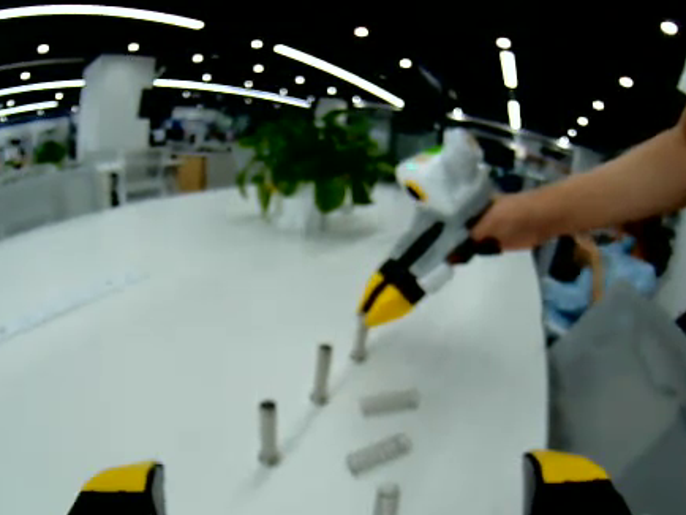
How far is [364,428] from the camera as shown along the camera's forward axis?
0.819 ft

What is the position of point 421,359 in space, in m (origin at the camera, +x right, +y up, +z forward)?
(0.089, -0.113, 0.358)

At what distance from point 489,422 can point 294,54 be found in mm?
5734

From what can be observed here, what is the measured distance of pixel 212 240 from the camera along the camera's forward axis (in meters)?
0.657

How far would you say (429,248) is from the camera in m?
0.312

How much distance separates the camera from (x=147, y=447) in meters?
0.191

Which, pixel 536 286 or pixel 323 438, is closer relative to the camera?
pixel 323 438

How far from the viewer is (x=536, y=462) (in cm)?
8.0

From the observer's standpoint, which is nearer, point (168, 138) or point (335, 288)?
point (335, 288)

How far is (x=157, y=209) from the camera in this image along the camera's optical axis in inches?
35.73

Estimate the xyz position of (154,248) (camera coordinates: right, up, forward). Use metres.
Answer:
(-0.367, 0.028, 0.584)

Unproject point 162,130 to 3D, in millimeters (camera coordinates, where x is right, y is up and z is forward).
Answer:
(-3035, 2290, 4867)

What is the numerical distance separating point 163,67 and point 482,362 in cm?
636.9

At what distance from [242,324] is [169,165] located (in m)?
3.108

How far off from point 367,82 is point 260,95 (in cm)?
196.4

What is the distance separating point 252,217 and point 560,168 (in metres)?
6.228

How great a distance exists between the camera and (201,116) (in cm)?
529.3

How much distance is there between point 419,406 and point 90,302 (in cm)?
44.0

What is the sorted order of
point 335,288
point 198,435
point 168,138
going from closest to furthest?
point 198,435 < point 335,288 < point 168,138

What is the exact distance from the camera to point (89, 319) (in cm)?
33.0

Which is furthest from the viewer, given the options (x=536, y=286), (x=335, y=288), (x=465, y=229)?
(x=536, y=286)

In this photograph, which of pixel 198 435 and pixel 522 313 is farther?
pixel 522 313

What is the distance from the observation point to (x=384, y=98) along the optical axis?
18.531 ft
